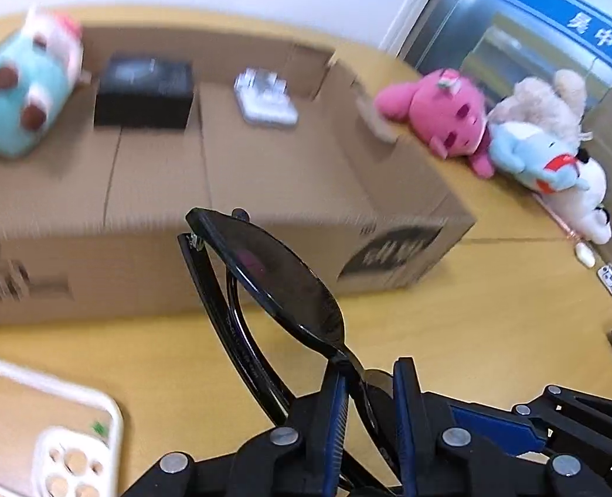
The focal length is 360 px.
<question>Given the small black box seen at [144, 91] and the surface at [298, 291], return the one closer to the camera.</question>
<answer>surface at [298, 291]</answer>
<question>As seen in the photo, which lies farther from the camera: the pale wooden table seen at [515, 334] or the surface at [417, 492]?</question>
<answer>pale wooden table seen at [515, 334]</answer>
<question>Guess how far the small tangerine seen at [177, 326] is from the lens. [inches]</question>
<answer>not in this picture</answer>
<question>distance from camera to the beige plush seen at [550, 100], in inches?</question>
<answer>19.7</answer>
<question>What's the depth of the surface at [146, 45] in this frame, in inches?</question>
<answer>14.3</answer>
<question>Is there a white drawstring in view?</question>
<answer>no</answer>
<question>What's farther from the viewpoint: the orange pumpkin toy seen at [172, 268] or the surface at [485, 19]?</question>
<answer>not visible</answer>
